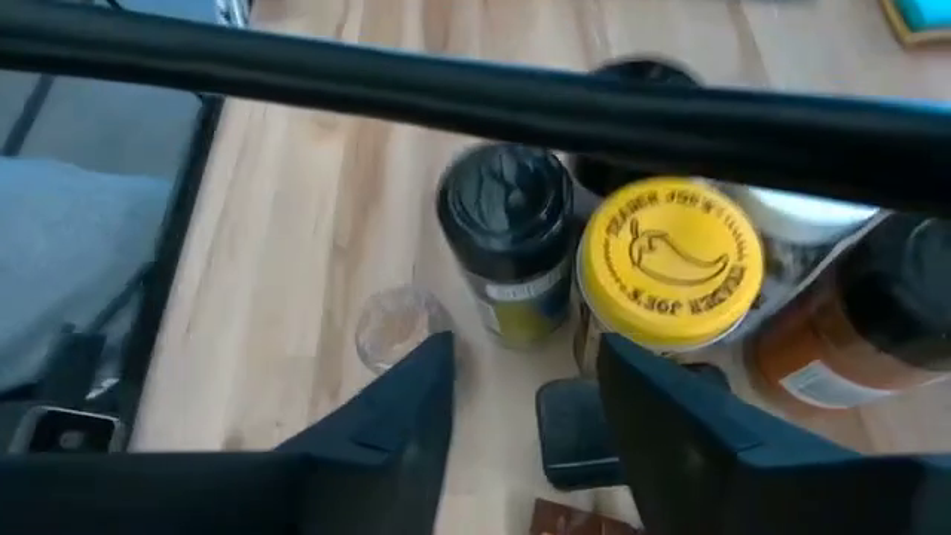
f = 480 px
To bring the yellow-lidded jar located at [669, 251] horizontally closer to the black-lidded jar located at [502, 198], is moving it leftward in the image the wrong way?
=> No.
Two claims: the black-lidded jar located at [502, 198] is to the left of the yellow-lidded jar located at [669, 251], or the black-lidded jar located at [502, 198] is to the right of the yellow-lidded jar located at [669, 251], from the camera's view. Which direction appears in the false claim: left or right?
=> Right.
